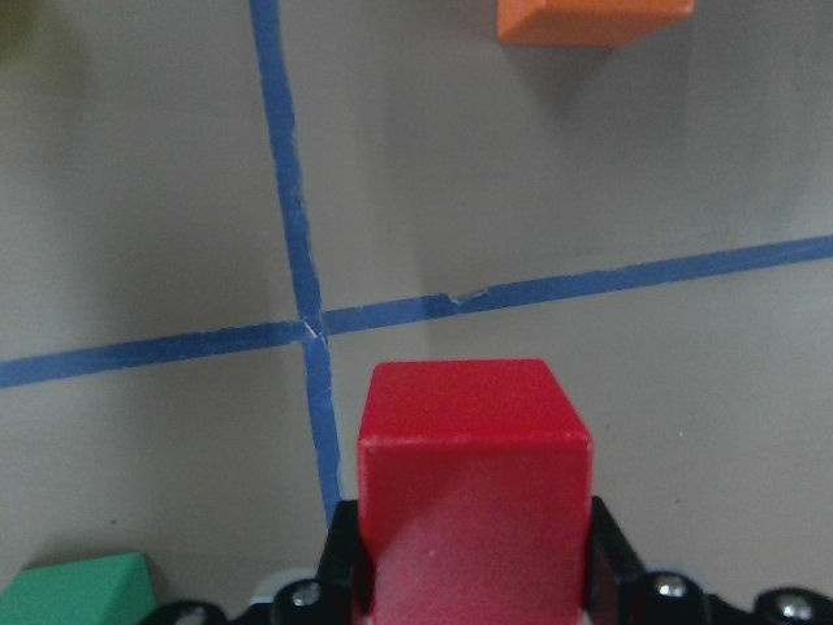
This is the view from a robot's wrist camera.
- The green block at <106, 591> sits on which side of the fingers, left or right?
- Left, as far as I can tell.
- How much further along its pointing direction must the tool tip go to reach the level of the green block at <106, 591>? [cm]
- That'd be 4.0 cm.
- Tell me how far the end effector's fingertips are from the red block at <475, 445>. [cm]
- About 3.7 cm from the red block at <475, 445>.
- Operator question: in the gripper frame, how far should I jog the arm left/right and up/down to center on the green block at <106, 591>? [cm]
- Shift 11.9 cm to the left and 4.1 cm down.
